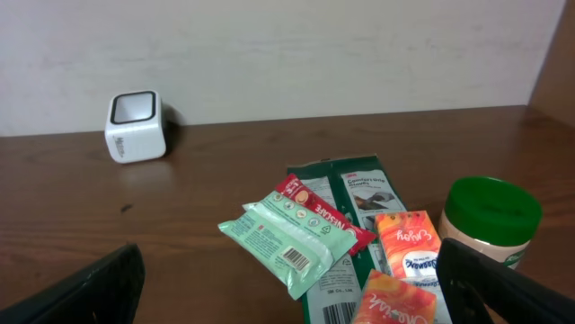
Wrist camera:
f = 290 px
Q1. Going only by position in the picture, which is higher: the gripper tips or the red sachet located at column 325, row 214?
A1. the red sachet located at column 325, row 214

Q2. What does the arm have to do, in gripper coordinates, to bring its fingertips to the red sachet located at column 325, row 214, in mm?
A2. right by 45 mm / down by 122 mm / forward by 204 mm

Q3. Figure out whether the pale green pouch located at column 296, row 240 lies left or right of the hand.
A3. right

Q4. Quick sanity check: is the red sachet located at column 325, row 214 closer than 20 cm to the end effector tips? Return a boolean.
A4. false

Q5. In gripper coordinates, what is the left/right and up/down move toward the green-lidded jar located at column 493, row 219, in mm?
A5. right by 169 mm / down by 70 mm

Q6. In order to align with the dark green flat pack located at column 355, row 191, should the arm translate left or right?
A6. right

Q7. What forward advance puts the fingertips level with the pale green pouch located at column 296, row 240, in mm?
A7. ~160 mm

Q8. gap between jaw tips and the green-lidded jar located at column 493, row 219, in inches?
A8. ~8.7 in

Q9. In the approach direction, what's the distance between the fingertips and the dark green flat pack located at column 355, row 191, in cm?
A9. ~25.1 cm

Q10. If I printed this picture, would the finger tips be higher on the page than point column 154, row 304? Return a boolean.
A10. true

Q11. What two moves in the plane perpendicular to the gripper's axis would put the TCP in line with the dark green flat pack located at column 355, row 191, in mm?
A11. right by 88 mm / down by 118 mm

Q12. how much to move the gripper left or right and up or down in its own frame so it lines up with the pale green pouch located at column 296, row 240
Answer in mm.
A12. right by 11 mm / down by 122 mm

